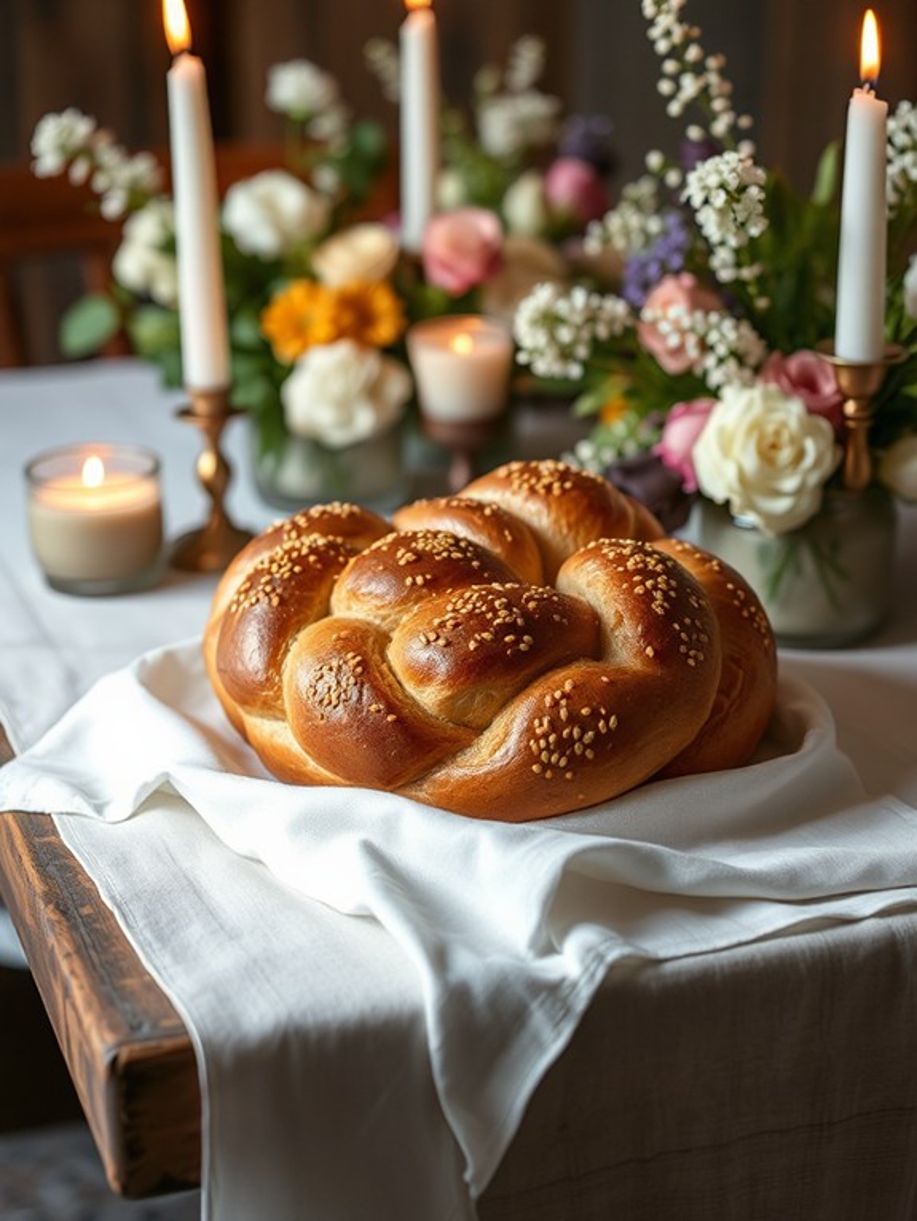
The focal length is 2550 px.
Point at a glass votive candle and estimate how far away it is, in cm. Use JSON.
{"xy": [96, 517], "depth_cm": 138.7}
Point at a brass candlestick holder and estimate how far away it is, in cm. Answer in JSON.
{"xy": [214, 483], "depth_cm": 146.0}
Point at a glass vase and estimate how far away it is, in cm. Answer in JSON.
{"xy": [815, 566], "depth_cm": 129.7}
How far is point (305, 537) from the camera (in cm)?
117.5
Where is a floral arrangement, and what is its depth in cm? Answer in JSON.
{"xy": [334, 244], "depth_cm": 160.3}
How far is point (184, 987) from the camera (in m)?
1.005
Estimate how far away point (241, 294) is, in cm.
161.0
